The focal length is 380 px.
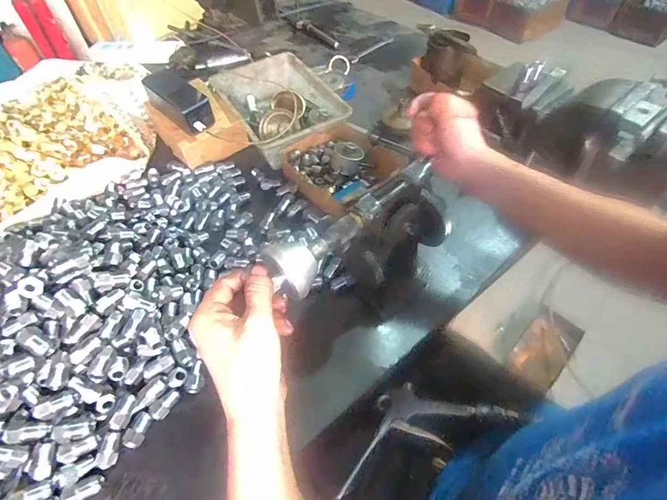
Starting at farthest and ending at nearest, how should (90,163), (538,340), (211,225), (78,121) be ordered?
1. (538,340)
2. (78,121)
3. (90,163)
4. (211,225)

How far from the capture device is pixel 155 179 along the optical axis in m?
0.640

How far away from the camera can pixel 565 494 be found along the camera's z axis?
0.815ft

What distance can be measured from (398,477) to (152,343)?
35.7 cm

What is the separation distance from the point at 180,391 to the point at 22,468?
15.1 centimetres

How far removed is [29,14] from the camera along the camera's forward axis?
5.683ft

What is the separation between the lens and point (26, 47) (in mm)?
1810

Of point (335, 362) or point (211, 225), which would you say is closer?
point (335, 362)

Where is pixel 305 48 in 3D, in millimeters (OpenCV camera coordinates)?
(-66, -486, 916)

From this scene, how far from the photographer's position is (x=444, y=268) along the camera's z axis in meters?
0.531

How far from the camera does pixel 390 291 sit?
0.498 metres

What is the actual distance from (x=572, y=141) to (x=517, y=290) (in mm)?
717

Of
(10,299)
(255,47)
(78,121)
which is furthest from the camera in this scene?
(255,47)

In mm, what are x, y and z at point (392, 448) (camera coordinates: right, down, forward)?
(81, 270, 517)

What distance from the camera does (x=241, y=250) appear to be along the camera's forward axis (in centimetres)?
53.8

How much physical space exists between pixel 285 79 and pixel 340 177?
32.1cm

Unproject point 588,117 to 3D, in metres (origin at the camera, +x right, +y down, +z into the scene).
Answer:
(0.344, -0.179, 0.513)

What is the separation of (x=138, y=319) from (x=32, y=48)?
2.143m

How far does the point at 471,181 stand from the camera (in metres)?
0.424

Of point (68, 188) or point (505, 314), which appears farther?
point (505, 314)

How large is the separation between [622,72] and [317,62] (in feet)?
7.315

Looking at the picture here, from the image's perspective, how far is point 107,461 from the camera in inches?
14.92

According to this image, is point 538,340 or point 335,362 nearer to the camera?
point 335,362
